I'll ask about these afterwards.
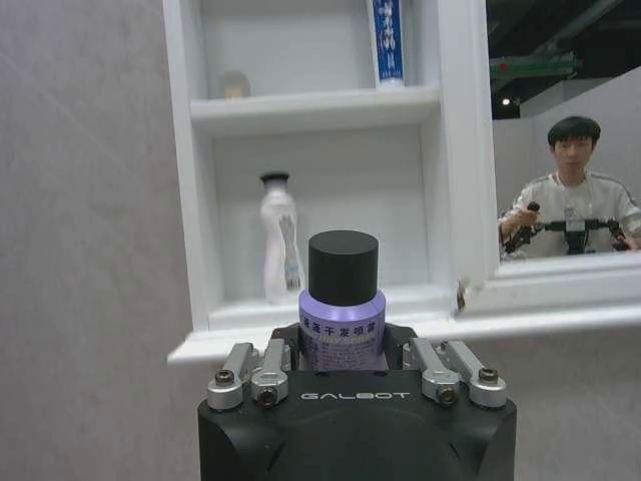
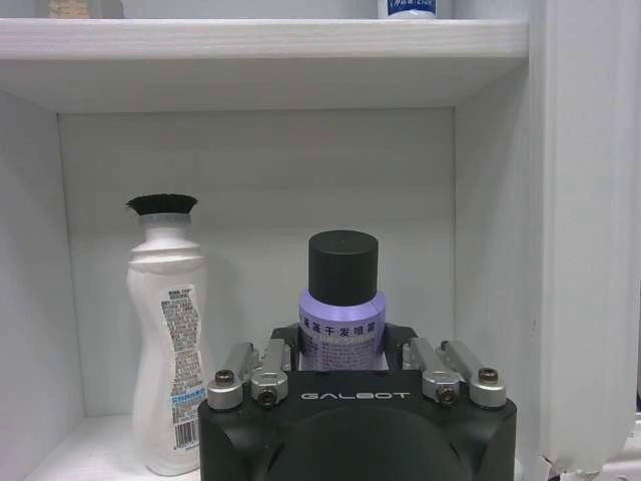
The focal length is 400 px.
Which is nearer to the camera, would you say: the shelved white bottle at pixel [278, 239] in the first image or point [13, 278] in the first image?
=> The shelved white bottle at pixel [278, 239] in the first image
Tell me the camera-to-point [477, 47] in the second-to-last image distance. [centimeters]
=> Around 38.2 centimeters
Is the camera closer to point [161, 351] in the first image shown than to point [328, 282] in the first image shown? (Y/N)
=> N
